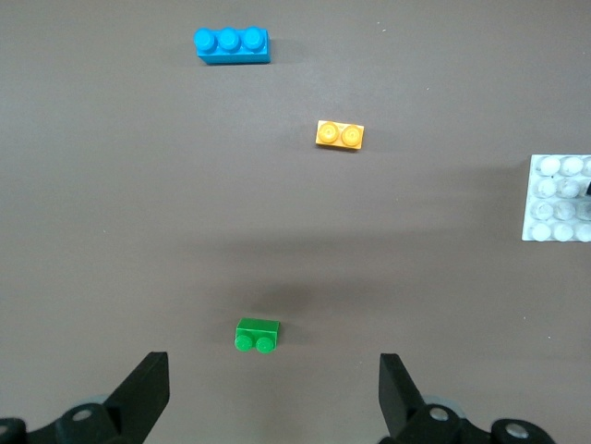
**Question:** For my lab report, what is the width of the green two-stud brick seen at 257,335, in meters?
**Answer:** 0.063

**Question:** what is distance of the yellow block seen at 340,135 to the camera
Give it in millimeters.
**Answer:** 481

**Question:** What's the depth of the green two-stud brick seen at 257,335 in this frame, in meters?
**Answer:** 0.545

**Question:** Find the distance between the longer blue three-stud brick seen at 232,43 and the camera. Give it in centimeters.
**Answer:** 45.8

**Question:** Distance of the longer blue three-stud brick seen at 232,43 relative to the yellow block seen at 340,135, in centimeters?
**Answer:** 18.2

